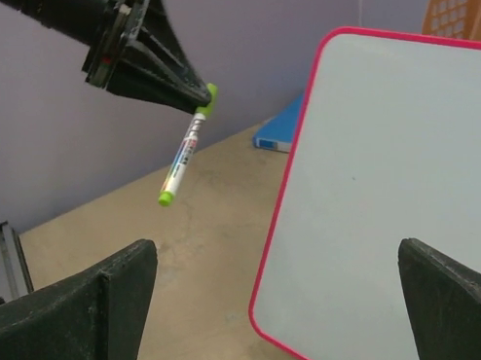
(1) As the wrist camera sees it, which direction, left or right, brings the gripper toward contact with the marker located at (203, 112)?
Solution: left
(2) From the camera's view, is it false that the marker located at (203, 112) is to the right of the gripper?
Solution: yes
